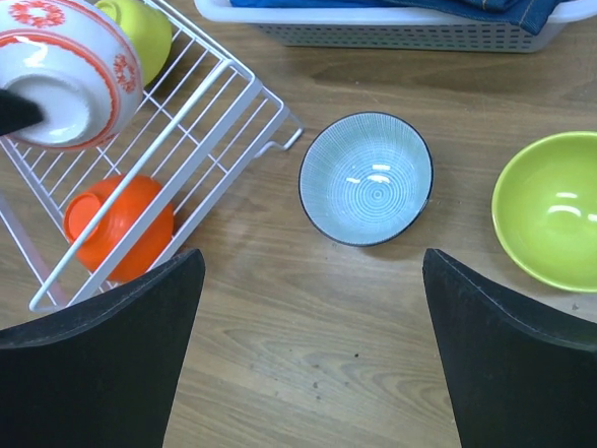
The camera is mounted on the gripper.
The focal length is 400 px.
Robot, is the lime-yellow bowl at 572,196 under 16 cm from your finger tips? no
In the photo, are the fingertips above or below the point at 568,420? above
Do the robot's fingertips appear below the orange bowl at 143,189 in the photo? yes
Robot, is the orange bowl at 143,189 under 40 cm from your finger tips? yes
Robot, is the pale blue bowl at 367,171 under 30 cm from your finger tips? yes
